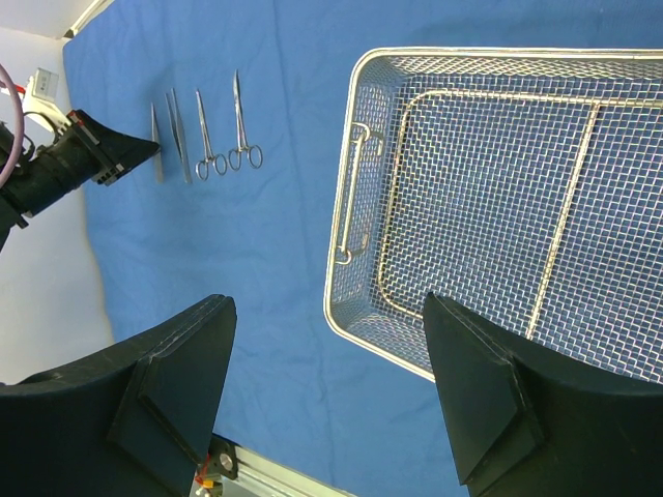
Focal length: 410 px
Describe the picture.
An empty metal mesh basket sits on a blue cloth beside a row of metal surgical-style instruments, with another robot gripper at the left and dark gripper fingers in the foreground.

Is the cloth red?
No, the cloth is blue.

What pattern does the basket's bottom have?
It has a grid pattern of woven metal wire mesh.

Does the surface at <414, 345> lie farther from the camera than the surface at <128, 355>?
Yes

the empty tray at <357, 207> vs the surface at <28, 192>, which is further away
The surface at <28, 192>, it's more distant.

